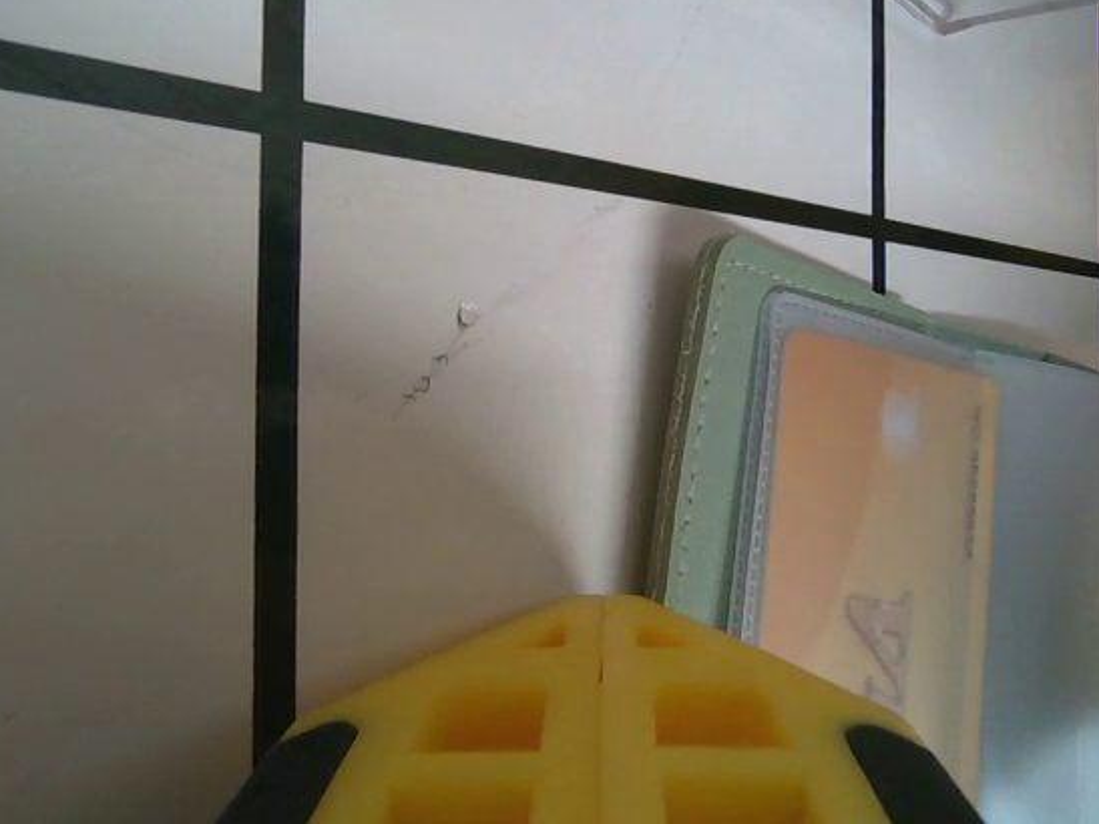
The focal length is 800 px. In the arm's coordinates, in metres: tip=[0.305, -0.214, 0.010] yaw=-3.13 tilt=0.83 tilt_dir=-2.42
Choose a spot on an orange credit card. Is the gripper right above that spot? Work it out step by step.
Orange credit card: pixel (881, 493)
Where the gripper would land: (581, 628)
Offset right in the image ≈ 0.049 m
Offset up in the image ≈ 0.012 m
Image right, in the arm's axes = (cos(yaw), sin(yaw)) = (cos(-3.13), sin(-3.13)) = (-1.000, -0.012)
Image up, in the arm's axes = (-sin(yaw), cos(yaw)) = (0.012, -1.000)
Move = offset right × image right + offset up × image up = 0.049 × (-1.000, -0.012) + 0.012 × (0.012, -1.000) = (-0.049, -0.013) m
New position = tip + move = (0.305, -0.214) + (-0.049, -0.013) = (0.256, -0.227) m
Length of the move = √((-0.049)² + (-0.013)²) = 0.051 m
Lined up (within 0.02 m)? 0.051 ≥ 0.02, so no
